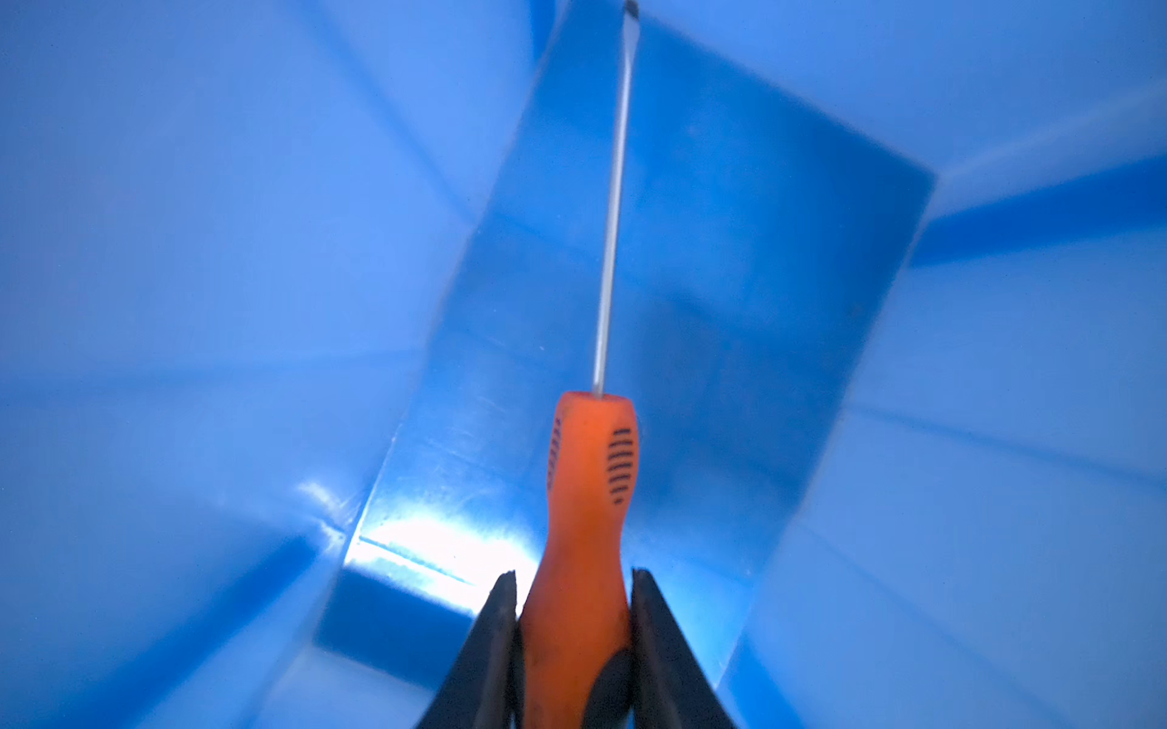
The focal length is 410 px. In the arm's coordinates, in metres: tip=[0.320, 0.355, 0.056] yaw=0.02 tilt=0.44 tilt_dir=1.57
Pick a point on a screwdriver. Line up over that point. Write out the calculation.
Screwdriver: at (573, 687)
Where the gripper would land: (570, 594)
Error right in the image ≈ 0.000 m
Error up in the image ≈ 0.002 m
Image right, in the arm's axes = (cos(yaw), sin(yaw)) = (cos(0.02), sin(0.02)) = (1.000, 0.020)
Image up, in the arm's axes = (-sin(yaw), cos(yaw)) = (-0.020, 1.000)
Move = error right × image right + error up × image up = 0.000 × (1.000, 0.020) + 0.002 × (-0.020, 1.000) = (0.000, 0.002) m
Goal = tip + move = (0.320, 0.355) + (0.000, 0.002) = (0.320, 0.357) m
Distance to move = √(0.000² + 0.002²) = 0.002 m
Lined up to begin with (within 0.02 m)? 0.002 < 0.02, so yes
